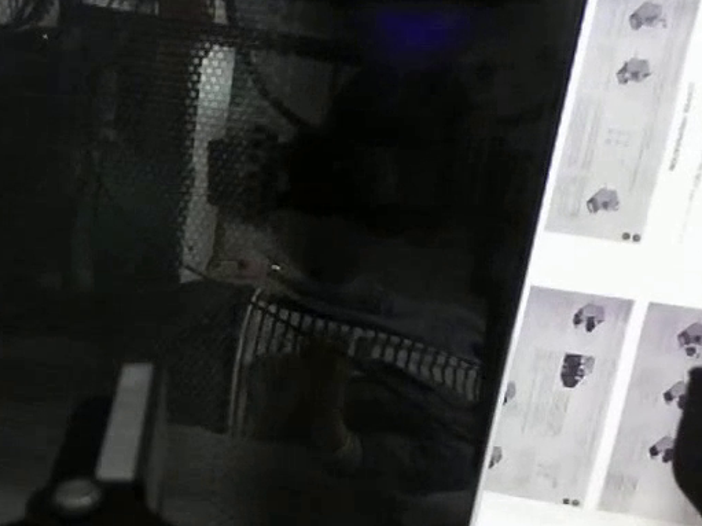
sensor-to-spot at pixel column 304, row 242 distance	253 millimeters
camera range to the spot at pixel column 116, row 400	138 millimeters
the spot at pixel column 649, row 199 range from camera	709 millimeters
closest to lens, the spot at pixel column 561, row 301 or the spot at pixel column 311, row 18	the spot at pixel column 311, row 18
